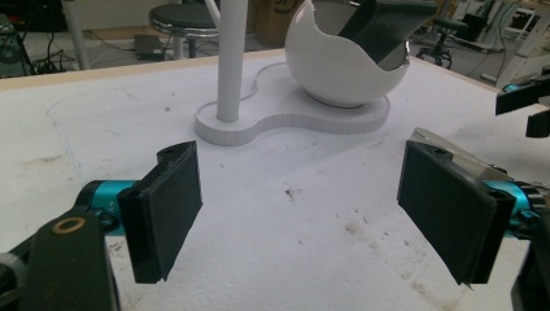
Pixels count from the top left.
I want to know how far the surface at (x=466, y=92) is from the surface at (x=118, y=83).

About 0.516m

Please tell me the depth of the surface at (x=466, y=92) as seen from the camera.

About 0.466m

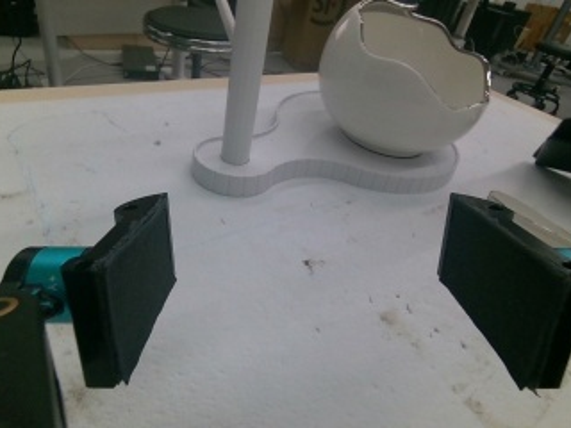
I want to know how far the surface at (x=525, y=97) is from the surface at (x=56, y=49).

About 3.010m

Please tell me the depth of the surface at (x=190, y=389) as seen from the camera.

About 0.151m

